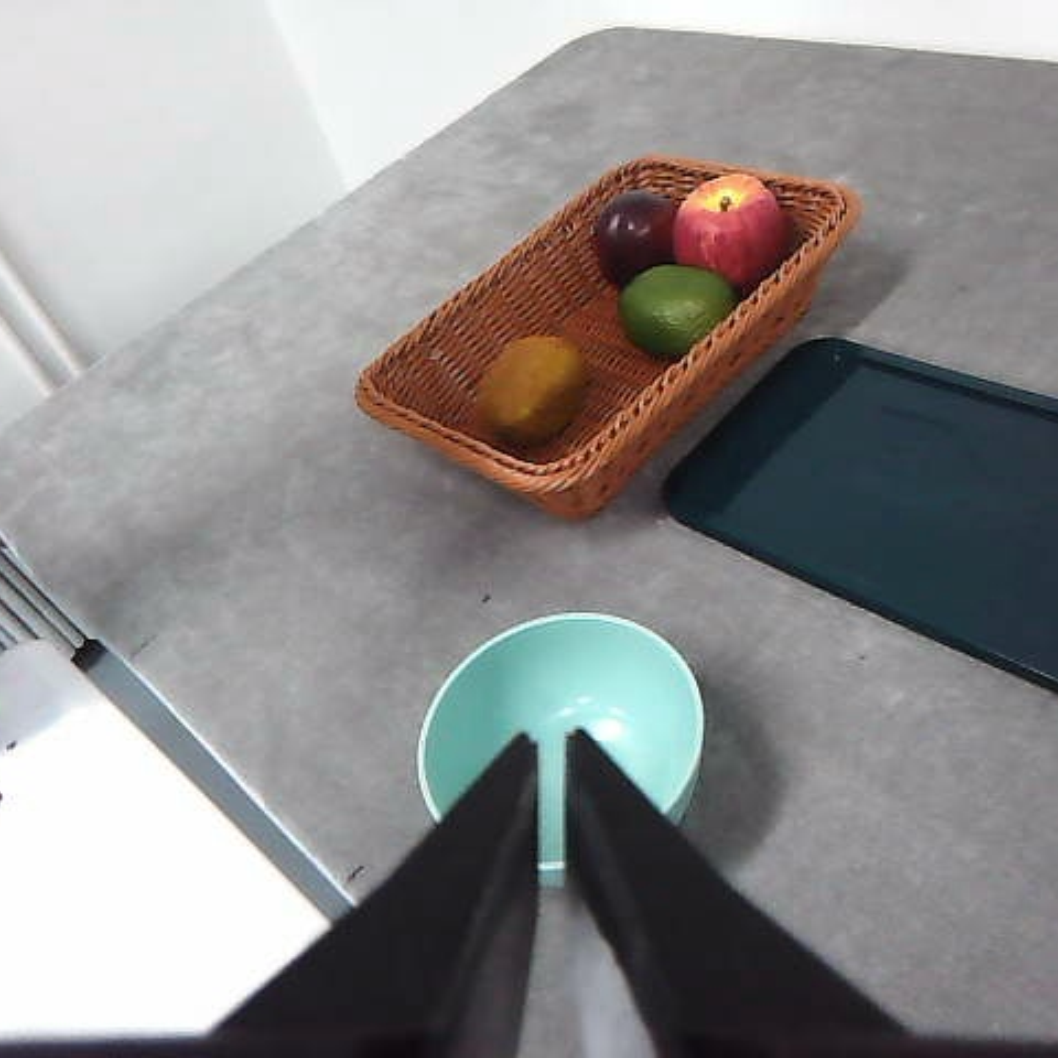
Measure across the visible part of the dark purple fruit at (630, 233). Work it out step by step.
Physical size ≈ 5.5 cm
Edge pixels: (599, 249), (676, 212)
Size in the image = √((676 - 599)² + (249 - 212)²) = 85 px
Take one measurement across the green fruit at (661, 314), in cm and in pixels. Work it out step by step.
Physical size ≈ 6.2 cm
Edge pixels: (631, 341), (711, 271)
Size in the image = √((711 - 631)² + (341 - 271)²) = 106 px
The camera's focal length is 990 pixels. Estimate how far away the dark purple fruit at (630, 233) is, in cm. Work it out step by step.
Depth = focal length · physical size / size in the image = 990 · 5.5 / 85 = 64.1 cm
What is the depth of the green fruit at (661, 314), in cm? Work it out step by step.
Depth = focal length · physical size / size in the image = 990 · 6.2 / 106 = 57.9 cm
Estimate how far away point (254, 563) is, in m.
0.610
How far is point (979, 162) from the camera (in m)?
0.697
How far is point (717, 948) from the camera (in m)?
0.075
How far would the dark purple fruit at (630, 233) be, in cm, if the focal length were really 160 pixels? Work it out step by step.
Depth = focal length · physical size / size in the image = 160 · 5.5 / 85 = 10.4 cm
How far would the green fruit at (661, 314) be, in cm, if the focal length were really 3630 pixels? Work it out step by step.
Depth = focal length · physical size / size in the image = 3630 · 6.2 / 106 = 212.3 cm
